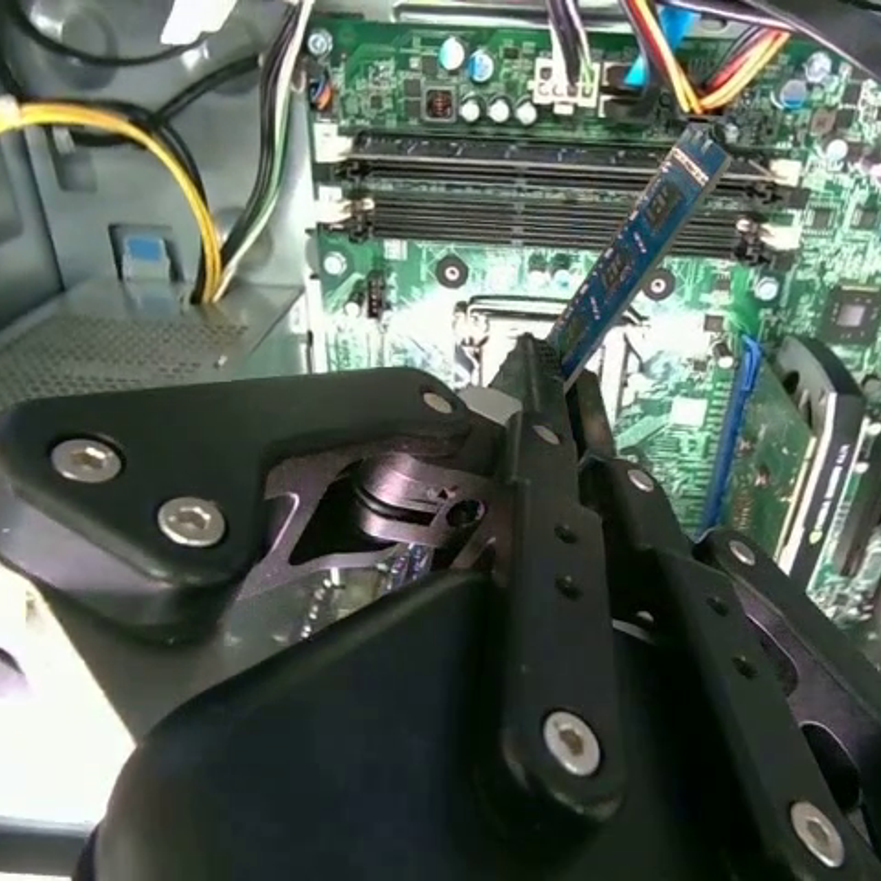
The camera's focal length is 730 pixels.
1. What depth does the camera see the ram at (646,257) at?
About 15.0 centimetres
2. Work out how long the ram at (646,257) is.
About 5.5 centimetres
